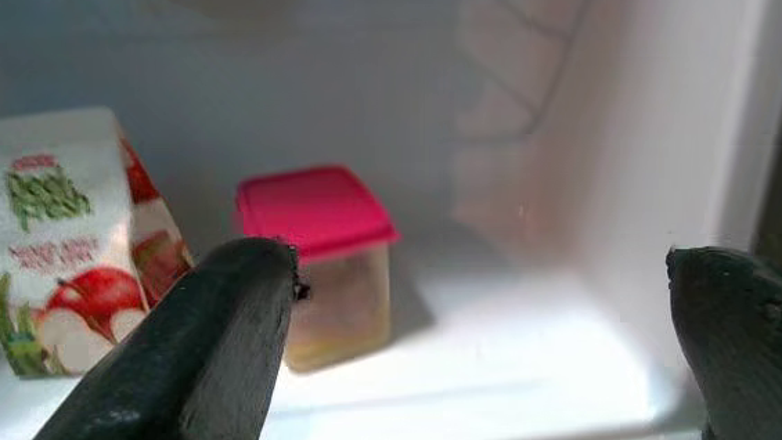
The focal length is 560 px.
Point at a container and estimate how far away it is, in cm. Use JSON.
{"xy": [314, 260], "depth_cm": 24.0}
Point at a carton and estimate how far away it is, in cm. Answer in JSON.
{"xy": [64, 240], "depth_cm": 24.5}
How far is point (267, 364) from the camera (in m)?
0.09
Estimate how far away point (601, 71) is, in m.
0.27
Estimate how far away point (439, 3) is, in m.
0.35
